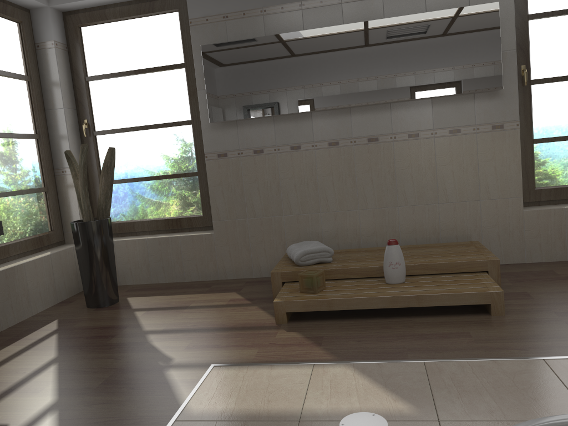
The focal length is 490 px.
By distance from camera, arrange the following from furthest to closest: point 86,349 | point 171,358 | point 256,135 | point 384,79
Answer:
point 256,135 → point 384,79 → point 86,349 → point 171,358

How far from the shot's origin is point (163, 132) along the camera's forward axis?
4272 millimetres

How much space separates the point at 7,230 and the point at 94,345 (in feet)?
4.75

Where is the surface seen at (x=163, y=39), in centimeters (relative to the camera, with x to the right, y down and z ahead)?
(-102, -147, 416)

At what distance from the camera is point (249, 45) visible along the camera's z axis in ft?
12.4

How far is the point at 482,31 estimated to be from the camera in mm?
3485

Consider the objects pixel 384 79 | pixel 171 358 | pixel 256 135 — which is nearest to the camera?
pixel 171 358

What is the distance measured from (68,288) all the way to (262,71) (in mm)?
2375

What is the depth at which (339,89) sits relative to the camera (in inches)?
146

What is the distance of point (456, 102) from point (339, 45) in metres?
0.97

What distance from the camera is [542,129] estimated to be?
12.3 feet

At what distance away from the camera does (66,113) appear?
423 cm

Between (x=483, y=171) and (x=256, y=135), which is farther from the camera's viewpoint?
(x=256, y=135)

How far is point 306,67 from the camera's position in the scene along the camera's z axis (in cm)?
373

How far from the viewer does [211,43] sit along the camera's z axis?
3.91 meters

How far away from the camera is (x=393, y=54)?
11.8ft

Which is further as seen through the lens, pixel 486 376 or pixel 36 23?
pixel 36 23

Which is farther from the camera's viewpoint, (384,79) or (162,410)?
(384,79)

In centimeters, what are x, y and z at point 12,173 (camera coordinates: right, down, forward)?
(-210, -30, 380)

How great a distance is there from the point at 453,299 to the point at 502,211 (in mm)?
1301

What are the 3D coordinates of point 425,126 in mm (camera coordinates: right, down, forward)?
(1066, -651, 3714)

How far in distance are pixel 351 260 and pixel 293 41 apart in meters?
1.70

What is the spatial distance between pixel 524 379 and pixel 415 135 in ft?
7.11
